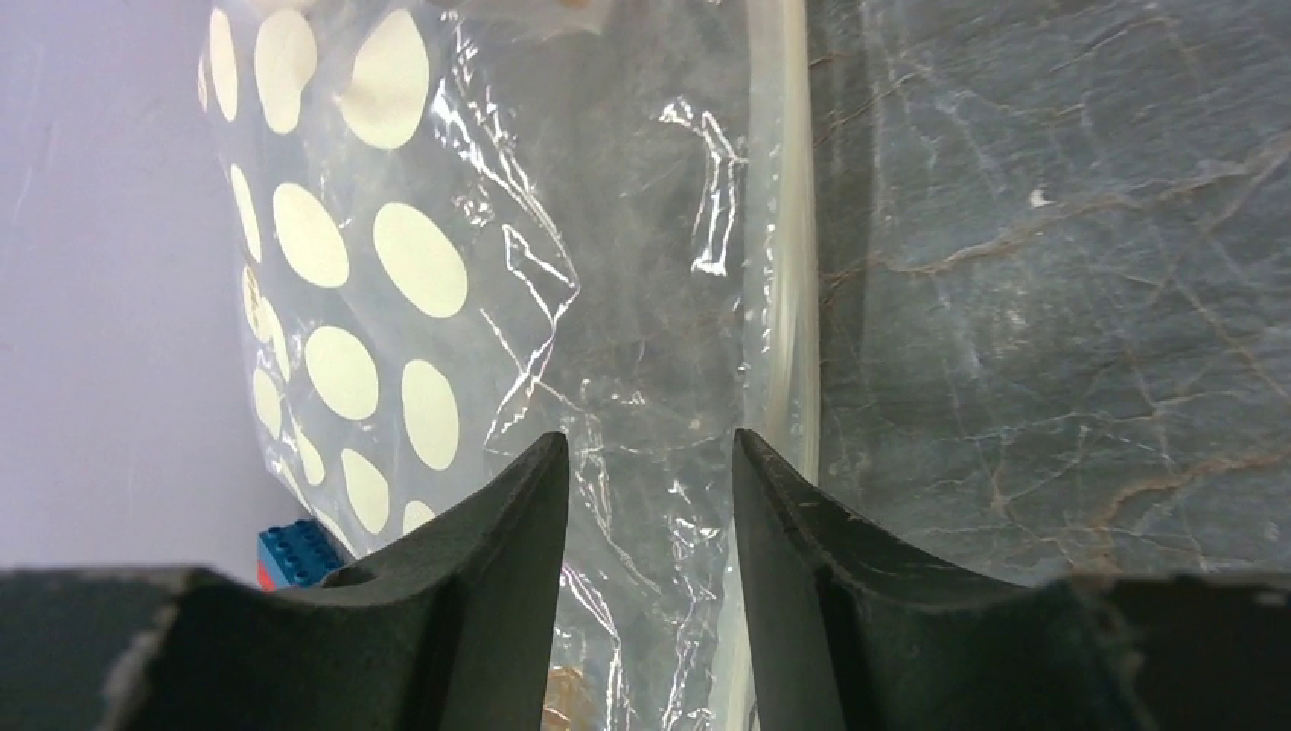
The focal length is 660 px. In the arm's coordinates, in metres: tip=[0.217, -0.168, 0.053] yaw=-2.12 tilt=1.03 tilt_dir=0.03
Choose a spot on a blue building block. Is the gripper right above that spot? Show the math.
Blue building block: pixel (297, 556)
Going straight down, the gripper lands at: (744, 426)
Gap right in the image ≈ -0.325 m
Gap up in the image ≈ -0.115 m
Image right, in the arm's axes = (cos(yaw), sin(yaw)) = (cos(-2.12), sin(-2.12)) = (-0.522, -0.853)
Image up, in the arm's axes = (-sin(yaw), cos(yaw)) = (0.853, -0.522)
Move = gap right × image right + gap up × image up = -0.325 × (-0.522, -0.853) + (-0.115) × (0.853, -0.522) = (0.072, 0.337) m
Target = tip + move = (0.217, -0.168) + (0.072, 0.337) = (0.289, 0.169) m
Distance to move = √(0.072² + 0.337²) = 0.345 m
Lined up (within 0.02 m)? 0.345 ≥ 0.02, so no
